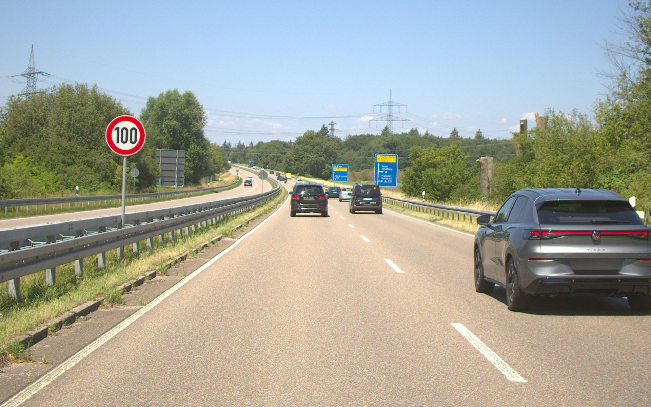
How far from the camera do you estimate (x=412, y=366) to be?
9.88m

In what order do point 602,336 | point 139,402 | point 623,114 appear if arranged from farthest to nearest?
point 623,114 > point 602,336 > point 139,402

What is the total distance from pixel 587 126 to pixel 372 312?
33.8 meters

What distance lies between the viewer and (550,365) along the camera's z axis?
10.1 metres

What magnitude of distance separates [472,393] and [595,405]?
0.93m

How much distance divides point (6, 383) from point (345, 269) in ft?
43.0

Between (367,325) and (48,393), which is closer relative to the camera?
(48,393)

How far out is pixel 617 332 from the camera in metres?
12.4

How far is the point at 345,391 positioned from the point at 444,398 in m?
0.80

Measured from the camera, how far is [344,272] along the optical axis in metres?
20.7

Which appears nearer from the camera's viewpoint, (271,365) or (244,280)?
(271,365)

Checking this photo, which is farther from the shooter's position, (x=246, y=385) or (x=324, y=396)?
(x=246, y=385)

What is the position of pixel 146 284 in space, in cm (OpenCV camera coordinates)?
(-265, 127, 1744)

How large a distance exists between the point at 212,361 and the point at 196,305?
4.73m

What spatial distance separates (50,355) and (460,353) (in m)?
3.71

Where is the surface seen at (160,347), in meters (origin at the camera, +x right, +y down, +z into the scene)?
(-1.55, 1.39, 11.00)

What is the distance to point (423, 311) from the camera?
47.1 ft

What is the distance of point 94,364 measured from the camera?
995 cm

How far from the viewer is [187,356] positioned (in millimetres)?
10390

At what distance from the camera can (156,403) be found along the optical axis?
818 centimetres

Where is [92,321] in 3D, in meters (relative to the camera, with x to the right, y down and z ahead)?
(-2.57, 1.35, 12.92)

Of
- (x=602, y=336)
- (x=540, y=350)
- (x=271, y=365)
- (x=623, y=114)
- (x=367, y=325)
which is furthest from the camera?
(x=623, y=114)

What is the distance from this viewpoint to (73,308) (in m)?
12.9
